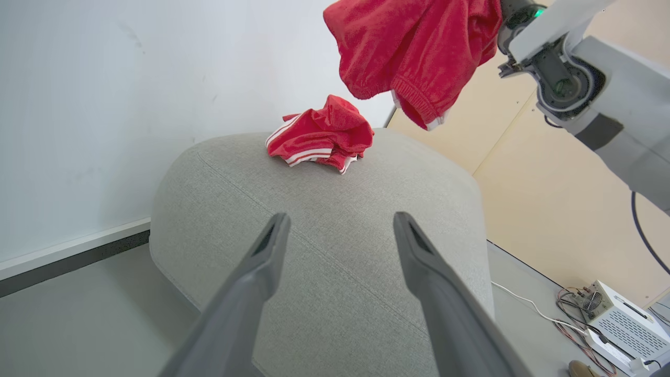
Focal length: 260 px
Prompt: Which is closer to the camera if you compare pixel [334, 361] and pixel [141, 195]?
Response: pixel [334, 361]

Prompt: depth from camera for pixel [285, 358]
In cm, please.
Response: 34.0

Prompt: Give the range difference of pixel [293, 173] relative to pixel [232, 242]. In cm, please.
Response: 5.7

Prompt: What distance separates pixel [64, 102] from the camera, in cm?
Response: 33.3

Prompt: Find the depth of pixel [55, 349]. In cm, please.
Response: 36.8

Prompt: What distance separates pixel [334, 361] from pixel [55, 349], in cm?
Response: 44.0

